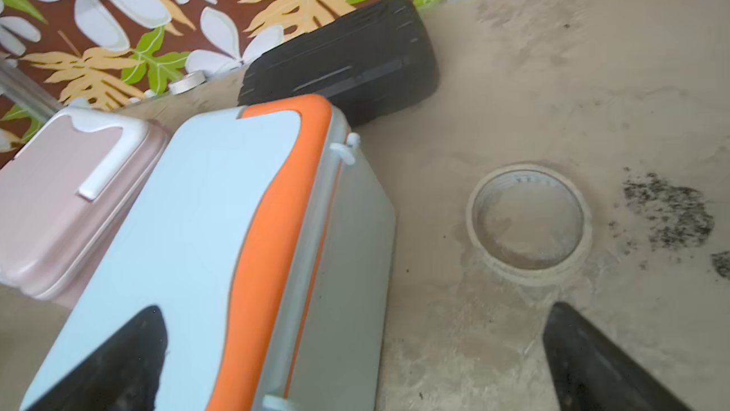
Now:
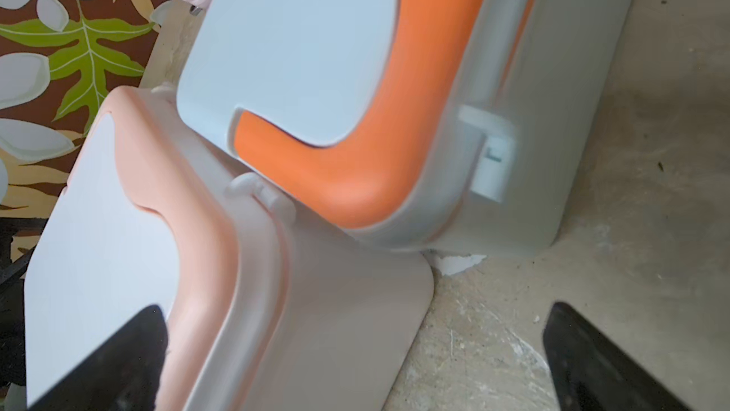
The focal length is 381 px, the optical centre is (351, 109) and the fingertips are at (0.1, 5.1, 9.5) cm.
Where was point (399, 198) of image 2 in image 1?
out of view
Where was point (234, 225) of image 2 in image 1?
out of view
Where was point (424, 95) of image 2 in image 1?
[242, 398]
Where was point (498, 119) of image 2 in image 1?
[287, 401]
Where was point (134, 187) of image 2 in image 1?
out of view
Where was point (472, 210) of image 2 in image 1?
out of view
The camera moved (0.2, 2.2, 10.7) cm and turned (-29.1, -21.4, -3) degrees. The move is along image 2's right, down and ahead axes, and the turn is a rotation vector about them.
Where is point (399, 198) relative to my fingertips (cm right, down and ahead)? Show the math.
Match in image 1: out of view, so can't triangulate
Estimated depth ≈ 9.8 cm
Right of the camera ≈ 1.3 cm
Down from the camera ≈ 2.1 cm
Offset = (right, down, depth) − fingertips = (1.3, 2.1, 9.8) − (0.1, 5.1, 9.5) = (1.2, -3.0, 0.3) cm
If I closed now, would that point be between the fingertips? no
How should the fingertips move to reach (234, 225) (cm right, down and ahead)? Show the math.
Match in image 1: out of view, so can't triangulate
Estimated depth ≈ 15.0 cm
Right of the camera ≈ -4.6 cm
Down from the camera ≈ 4.3 cm
Offset = (right, down, depth) − fingertips = (-4.6, 4.3, 15.0) − (0.1, 5.1, 9.5) = (-4.7, -0.8, 5.5) cm
If I closed now, would that point be between the fingertips? no
